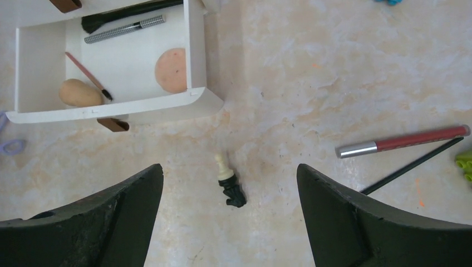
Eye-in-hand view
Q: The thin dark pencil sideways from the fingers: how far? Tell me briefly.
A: 6.3 inches to the right, roughly.
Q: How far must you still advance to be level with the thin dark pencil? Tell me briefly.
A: About 2.0 inches.
